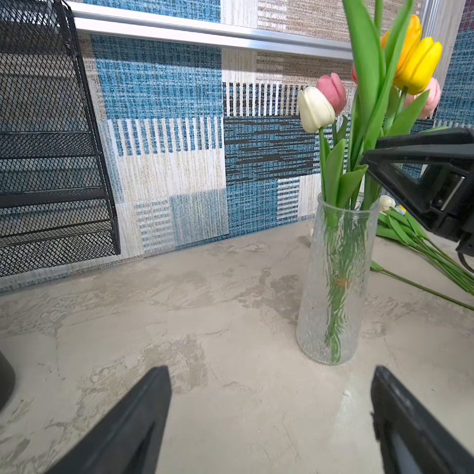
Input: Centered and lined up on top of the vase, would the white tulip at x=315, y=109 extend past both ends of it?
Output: no
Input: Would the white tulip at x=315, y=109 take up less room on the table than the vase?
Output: yes
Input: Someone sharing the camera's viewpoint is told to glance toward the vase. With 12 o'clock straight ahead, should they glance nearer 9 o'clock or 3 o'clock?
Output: 3 o'clock
